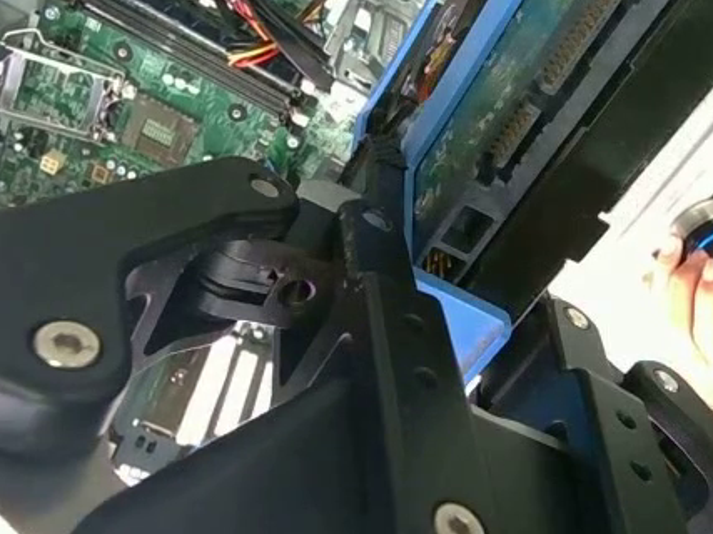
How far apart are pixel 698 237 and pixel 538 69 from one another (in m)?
0.380

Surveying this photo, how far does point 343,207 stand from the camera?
11.7 centimetres

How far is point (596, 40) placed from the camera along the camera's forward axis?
0.105 meters

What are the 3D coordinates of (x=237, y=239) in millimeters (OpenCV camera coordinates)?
(-18, -4, 100)

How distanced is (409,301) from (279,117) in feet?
1.075

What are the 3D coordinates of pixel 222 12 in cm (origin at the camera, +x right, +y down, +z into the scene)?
(-6.8, -13.0, 33.8)

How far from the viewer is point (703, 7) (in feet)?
0.324

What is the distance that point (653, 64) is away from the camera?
0.342 feet

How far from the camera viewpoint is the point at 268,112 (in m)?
0.408

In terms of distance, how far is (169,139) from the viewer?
0.429m

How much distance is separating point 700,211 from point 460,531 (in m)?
0.444

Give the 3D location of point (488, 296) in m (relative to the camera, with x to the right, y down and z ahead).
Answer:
(0.026, 0.006, 0.130)

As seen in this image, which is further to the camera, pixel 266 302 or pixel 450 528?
pixel 266 302

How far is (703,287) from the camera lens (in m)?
0.408

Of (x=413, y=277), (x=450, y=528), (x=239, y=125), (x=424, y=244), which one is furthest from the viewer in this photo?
(x=239, y=125)

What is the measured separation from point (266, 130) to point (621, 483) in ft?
1.219

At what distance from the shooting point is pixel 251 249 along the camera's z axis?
10.2cm

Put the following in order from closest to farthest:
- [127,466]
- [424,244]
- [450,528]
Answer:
[450,528] → [424,244] → [127,466]

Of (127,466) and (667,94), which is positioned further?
(127,466)

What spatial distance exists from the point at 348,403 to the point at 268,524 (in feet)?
0.067

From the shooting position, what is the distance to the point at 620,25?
0.338 feet

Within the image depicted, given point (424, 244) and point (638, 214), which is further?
point (638, 214)

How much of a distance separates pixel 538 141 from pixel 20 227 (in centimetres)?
8.2
